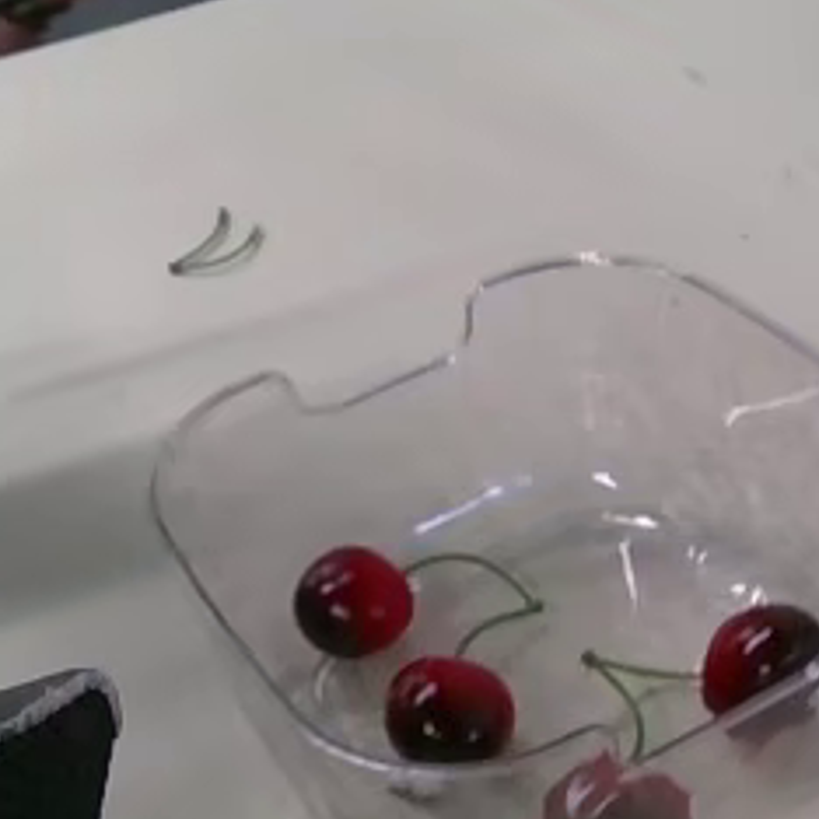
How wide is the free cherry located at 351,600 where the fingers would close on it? Probably around 3.1 cm.
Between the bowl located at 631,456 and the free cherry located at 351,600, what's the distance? Best guess: 10.3 cm.
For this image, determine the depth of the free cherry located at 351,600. I'd estimate 36.2 cm.
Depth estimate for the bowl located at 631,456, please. Its depth is about 41.0 cm.
